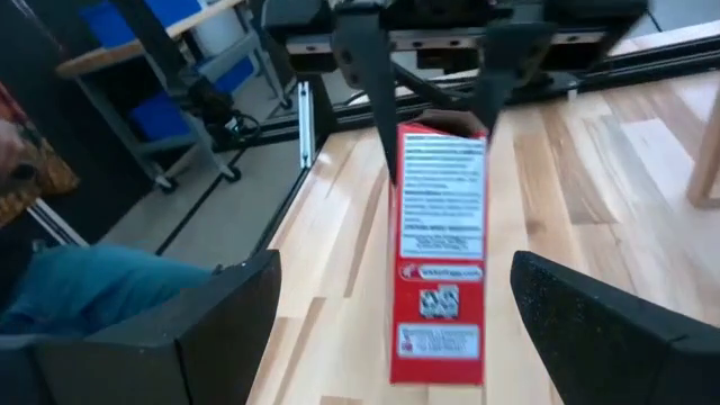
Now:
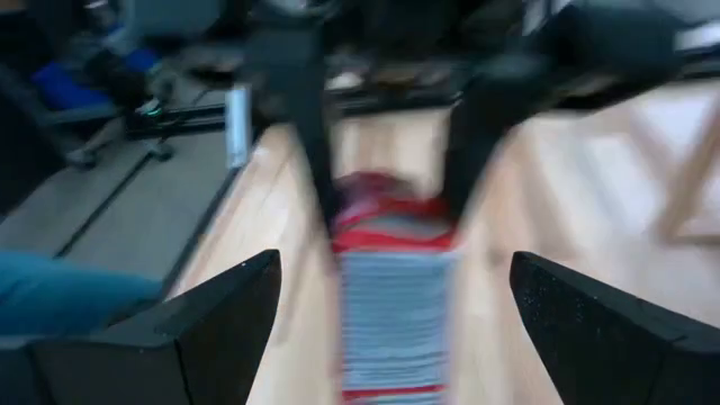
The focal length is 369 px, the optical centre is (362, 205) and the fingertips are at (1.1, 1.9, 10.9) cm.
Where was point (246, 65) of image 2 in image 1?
[332, 44]
